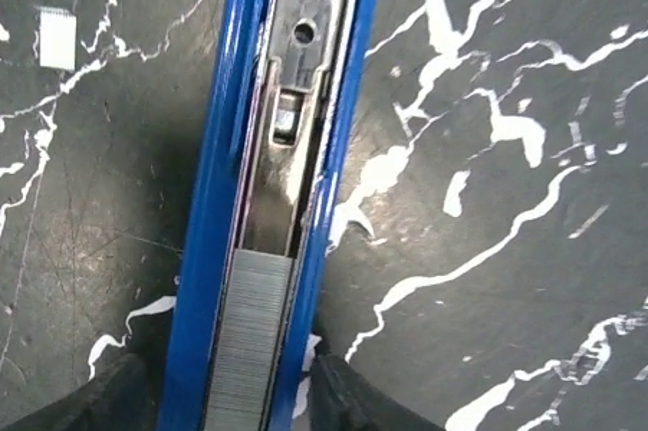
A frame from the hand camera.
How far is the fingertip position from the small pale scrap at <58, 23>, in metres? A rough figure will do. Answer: About 0.09 metres straight-line.
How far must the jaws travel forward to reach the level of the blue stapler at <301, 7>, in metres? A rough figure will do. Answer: Approx. 0.03 metres.
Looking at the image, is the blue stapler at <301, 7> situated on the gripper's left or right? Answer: Right.
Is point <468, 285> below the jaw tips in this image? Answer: No.
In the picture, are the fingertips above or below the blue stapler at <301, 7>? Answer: The fingertips appear below the blue stapler at <301, 7> in the picture.
